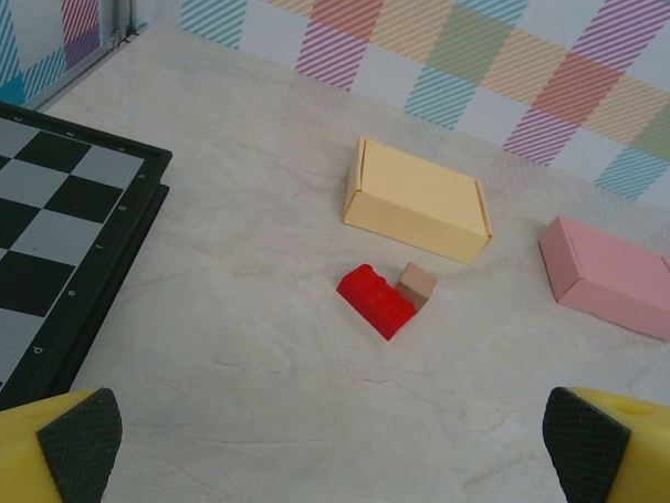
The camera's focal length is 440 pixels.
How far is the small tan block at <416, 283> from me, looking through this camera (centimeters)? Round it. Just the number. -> 38
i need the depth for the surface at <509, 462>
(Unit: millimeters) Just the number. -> 327
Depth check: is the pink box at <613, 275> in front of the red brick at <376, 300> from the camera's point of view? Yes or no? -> no
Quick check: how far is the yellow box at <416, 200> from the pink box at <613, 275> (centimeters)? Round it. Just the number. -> 23
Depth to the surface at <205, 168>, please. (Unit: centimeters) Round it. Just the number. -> 43
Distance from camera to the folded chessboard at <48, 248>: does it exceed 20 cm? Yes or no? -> yes
